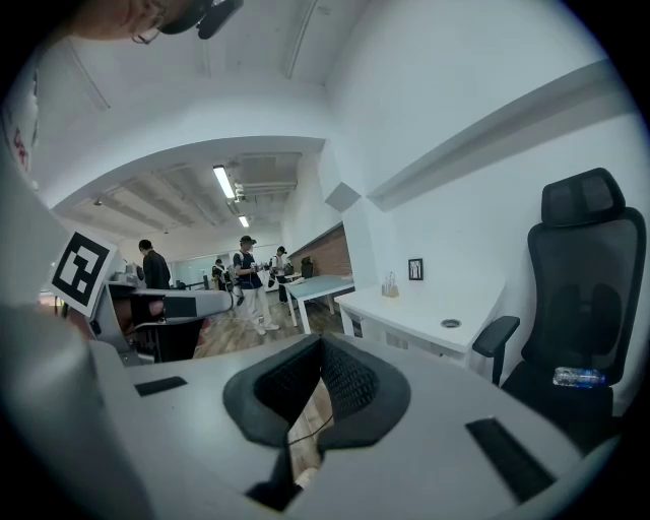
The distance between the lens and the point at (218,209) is 4.1 meters.
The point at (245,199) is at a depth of 3.3 meters.
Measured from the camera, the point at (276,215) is 5.3 meters away.
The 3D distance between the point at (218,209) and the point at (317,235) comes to 3.7 meters.
